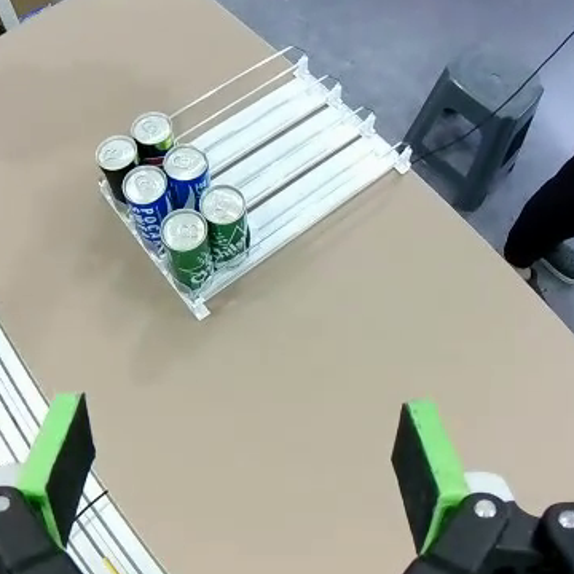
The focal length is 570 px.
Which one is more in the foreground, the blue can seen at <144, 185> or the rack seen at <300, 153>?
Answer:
blue can
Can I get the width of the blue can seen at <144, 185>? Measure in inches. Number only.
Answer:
1.9
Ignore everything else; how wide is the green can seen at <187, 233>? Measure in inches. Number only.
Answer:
1.9
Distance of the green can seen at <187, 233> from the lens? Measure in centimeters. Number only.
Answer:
61.8
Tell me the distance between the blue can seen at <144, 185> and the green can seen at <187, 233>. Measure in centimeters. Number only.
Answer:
8.1
